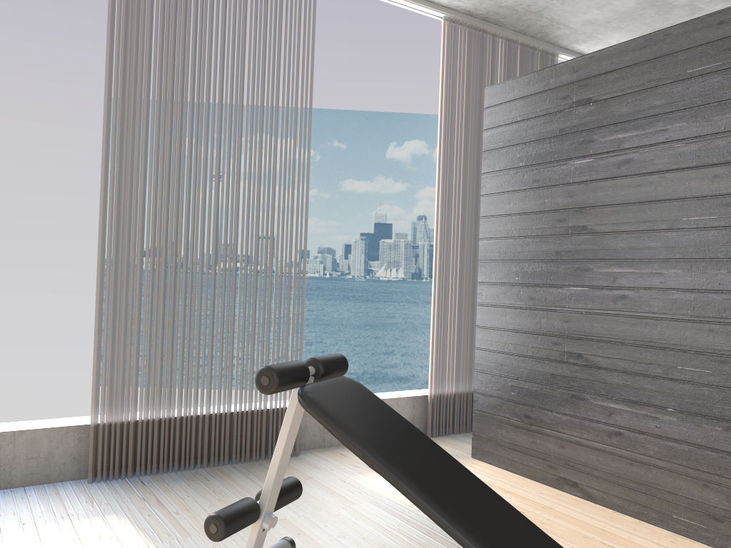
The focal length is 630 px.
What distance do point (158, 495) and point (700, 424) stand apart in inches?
91.8

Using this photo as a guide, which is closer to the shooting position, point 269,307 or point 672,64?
point 672,64

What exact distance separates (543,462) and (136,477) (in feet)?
6.63

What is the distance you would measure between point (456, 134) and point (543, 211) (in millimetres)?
1139

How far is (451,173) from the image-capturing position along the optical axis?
4.17 m

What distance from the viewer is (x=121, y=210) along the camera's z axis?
9.92 ft

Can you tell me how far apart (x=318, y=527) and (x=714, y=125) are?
2272 mm

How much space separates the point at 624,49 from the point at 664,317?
4.06 feet

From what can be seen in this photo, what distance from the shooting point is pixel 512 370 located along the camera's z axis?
3409 millimetres

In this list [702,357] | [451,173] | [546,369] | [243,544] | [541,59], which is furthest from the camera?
[541,59]

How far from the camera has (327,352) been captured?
32.8 m

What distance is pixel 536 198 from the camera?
3.32 metres

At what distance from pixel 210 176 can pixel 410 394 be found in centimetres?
191

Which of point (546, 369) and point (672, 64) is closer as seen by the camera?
point (672, 64)

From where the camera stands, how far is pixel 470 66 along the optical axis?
13.9ft

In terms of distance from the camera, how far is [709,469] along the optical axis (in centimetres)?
251

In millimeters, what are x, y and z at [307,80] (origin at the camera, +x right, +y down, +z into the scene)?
(-327, -1085, 3556)

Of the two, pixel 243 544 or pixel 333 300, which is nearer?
pixel 243 544

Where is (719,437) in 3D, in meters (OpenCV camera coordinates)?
(1.39, 0.64, 2.49)

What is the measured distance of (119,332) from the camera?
305 centimetres

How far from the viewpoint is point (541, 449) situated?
3.23 meters

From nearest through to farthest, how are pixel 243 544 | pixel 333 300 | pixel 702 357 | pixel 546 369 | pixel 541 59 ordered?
1. pixel 243 544
2. pixel 702 357
3. pixel 546 369
4. pixel 541 59
5. pixel 333 300

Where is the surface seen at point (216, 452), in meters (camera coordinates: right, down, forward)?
(-0.78, 0.93, 3.30)
